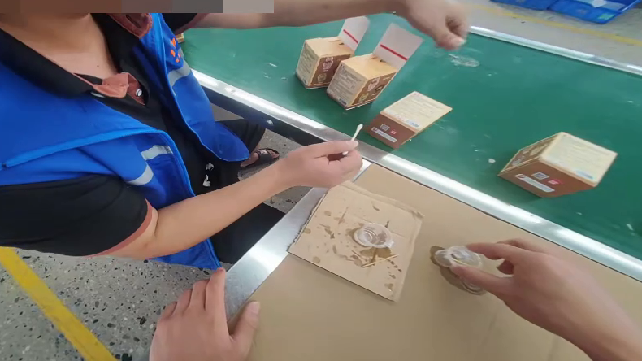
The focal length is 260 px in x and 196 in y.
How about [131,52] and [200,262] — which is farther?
[200,262]

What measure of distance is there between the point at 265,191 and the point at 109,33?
287 millimetres

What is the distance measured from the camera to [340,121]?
1.765 feet

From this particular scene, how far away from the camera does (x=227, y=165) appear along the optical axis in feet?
1.866

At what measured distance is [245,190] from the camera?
33.3 cm

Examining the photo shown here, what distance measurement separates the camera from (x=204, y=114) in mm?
406

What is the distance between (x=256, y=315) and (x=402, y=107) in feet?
1.522

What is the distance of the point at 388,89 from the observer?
2.026ft

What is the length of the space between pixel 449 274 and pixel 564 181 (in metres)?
0.264

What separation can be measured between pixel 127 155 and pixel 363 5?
16.98 inches

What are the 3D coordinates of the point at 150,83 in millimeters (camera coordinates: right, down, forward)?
(-193, -149, 247)

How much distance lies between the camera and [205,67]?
1.743 feet

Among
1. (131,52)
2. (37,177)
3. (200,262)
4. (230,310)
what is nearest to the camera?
(37,177)

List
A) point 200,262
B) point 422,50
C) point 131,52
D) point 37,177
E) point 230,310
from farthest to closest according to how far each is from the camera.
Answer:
1. point 422,50
2. point 200,262
3. point 230,310
4. point 131,52
5. point 37,177

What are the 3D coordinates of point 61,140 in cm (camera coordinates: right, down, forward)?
(-17.8, -3.4, 13.4)

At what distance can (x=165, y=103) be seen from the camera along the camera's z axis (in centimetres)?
28.8

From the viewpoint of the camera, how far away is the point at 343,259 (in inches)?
15.69

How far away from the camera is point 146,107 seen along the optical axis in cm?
24.4

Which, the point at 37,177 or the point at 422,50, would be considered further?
the point at 422,50

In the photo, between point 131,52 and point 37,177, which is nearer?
point 37,177

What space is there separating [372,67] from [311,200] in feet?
1.087

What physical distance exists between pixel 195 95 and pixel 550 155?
1.816 feet

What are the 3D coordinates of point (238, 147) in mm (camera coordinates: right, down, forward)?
(-211, -111, 657)
